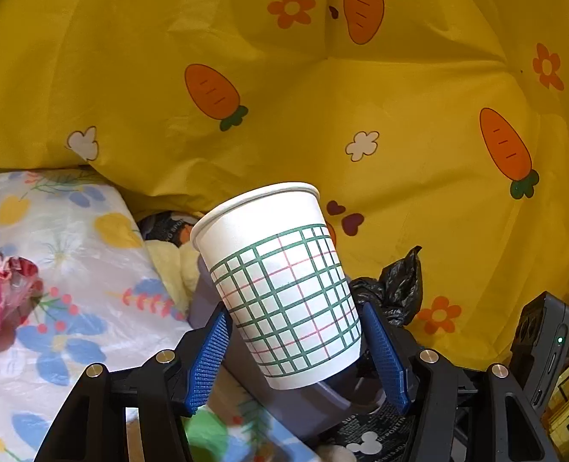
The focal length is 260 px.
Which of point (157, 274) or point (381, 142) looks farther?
point (381, 142)

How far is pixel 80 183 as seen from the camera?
0.312 m

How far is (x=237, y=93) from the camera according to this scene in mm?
446

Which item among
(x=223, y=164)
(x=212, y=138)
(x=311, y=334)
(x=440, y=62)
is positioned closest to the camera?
(x=311, y=334)

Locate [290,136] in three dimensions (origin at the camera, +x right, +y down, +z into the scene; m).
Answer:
(0.011, -0.201, 0.524)

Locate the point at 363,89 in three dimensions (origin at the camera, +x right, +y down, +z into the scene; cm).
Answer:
(14.9, -27.9, 43.7)

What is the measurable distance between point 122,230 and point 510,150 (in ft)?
2.049

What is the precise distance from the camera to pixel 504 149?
1.007ft

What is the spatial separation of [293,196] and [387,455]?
1.883 feet

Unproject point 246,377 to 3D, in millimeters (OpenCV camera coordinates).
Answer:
(-39, 143, 225)

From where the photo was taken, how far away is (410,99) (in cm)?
38.9

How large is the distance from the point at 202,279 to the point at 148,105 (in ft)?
1.051

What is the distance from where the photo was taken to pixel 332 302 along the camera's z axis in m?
0.097

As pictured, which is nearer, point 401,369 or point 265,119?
point 401,369

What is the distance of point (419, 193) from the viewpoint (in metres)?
0.409

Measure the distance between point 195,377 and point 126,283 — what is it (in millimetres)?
247

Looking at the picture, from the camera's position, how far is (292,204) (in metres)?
0.101

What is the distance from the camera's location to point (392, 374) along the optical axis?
0.230ft

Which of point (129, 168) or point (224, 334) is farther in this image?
point (129, 168)

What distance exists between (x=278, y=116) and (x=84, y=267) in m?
0.456

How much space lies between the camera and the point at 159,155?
433mm

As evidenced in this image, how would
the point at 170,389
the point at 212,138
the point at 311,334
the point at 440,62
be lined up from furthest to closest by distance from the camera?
the point at 212,138
the point at 440,62
the point at 311,334
the point at 170,389

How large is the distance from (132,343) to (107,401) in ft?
0.637
